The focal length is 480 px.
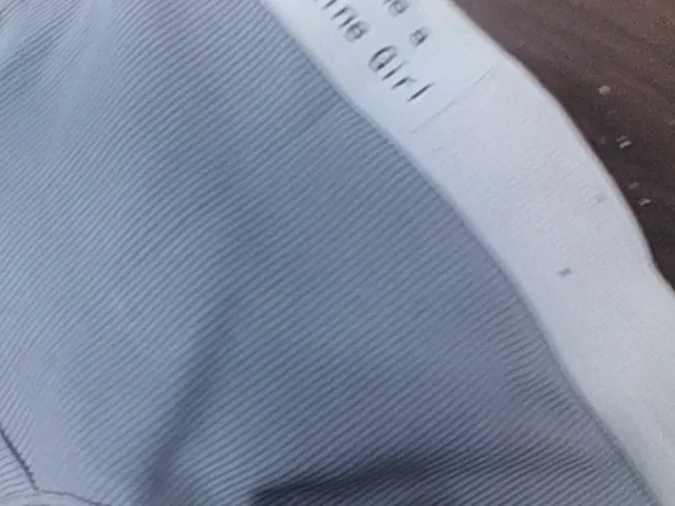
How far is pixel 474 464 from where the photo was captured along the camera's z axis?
95 mm

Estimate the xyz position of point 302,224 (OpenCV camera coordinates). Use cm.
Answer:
(-0.8, -0.6, 10.4)

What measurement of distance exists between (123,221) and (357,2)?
79 millimetres

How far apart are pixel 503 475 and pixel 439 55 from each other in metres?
0.10

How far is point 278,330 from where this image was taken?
10.2 centimetres

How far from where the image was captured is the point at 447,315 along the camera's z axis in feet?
0.33

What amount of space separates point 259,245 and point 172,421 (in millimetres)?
46

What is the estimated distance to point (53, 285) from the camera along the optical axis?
0.10m

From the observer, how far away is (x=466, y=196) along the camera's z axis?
4.05 inches

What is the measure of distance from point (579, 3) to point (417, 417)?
11.8 cm

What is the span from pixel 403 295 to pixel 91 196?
79mm

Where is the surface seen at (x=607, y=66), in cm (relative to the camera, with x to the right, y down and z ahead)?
(7.2, -5.1, 10.6)

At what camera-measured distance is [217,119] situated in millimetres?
108

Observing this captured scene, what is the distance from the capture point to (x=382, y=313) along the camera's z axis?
0.333ft

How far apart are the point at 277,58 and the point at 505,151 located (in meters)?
0.06

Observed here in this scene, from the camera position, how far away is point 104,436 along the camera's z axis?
0.330 ft

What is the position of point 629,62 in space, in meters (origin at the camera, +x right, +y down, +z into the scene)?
(0.080, -0.054, 0.106)

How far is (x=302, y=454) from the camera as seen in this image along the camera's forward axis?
3.85 inches
